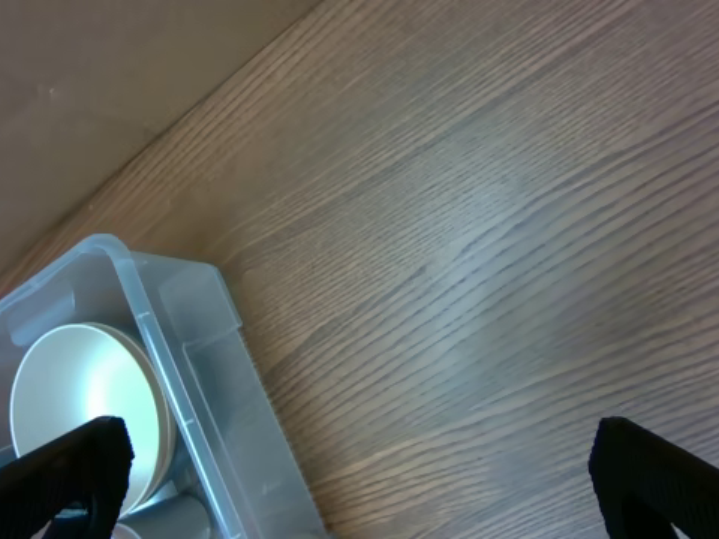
left or right of the gripper, the container @ column 150, row 294? Tell me briefly.
Answer: Left for the container @ column 150, row 294.
left or right of the gripper, the white bowl @ column 83, row 381? Tell me briefly.
Answer: Left for the white bowl @ column 83, row 381.
How far is it, along the gripper's heading, from the fingertips to the white bowl @ column 83, row 381? Answer in centimetres. Roughly is fine. Tell me briefly.
Answer: Estimated 29 cm.
Tell me whether the jaws would still fall short of the container @ column 150, row 294 once pushed 10 cm along their axis. Answer yes or no.
Answer: yes
